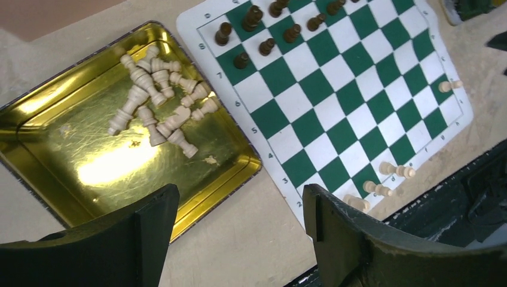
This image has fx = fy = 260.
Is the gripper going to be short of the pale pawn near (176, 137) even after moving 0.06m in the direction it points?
Yep.
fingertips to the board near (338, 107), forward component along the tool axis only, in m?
Still 0.182m.
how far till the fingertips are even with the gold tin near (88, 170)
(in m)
0.073m more.
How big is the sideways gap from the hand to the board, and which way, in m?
Something like 0.114m to the right.
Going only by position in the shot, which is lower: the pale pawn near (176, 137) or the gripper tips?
In the shot, the gripper tips appear lower than the pale pawn near (176, 137).
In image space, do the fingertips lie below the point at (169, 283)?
Nope.
